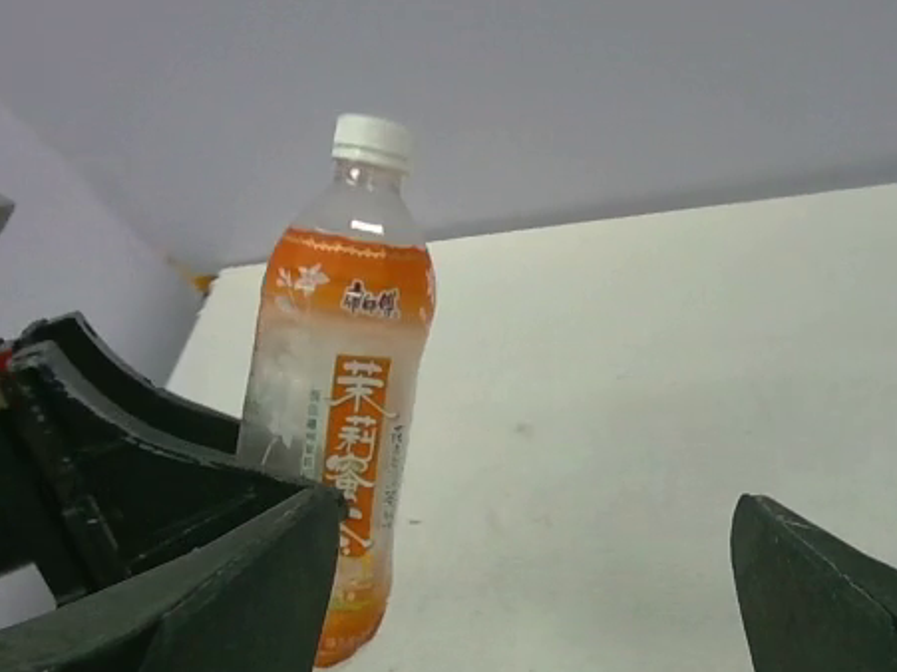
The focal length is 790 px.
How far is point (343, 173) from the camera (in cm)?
29.3
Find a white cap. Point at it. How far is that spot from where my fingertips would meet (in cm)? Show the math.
Where the fingertips would meet: at (533, 507), depth ~ 14.9 cm
White cap: at (374, 142), depth ~ 28.6 cm
Ahead = object depth - fingertip depth = 28.6 - 14.9 = 13.7 cm
Right of the fingertips ~ -6.1 cm
Down from the fingertips ~ -11.6 cm
Straight-line distance = sqrt(ahead**2 + right**2 + down**2) = sqrt(13.7**2 + (-6.1)**2 + (-11.6)**2) = 19.0 cm
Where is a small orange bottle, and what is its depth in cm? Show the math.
Position in the image: (347, 291)
Edge pixels: (250, 376), (413, 403)
Size in the image = sqrt((413 - 250)**2 + (403 - 376)**2) = 165 px
True size ~ 6.1 cm
Depth = focal length * true size / size in the image = 790 * 6.1 / 165 = 29.2 cm
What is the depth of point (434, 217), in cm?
88.7
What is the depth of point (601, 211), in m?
0.837
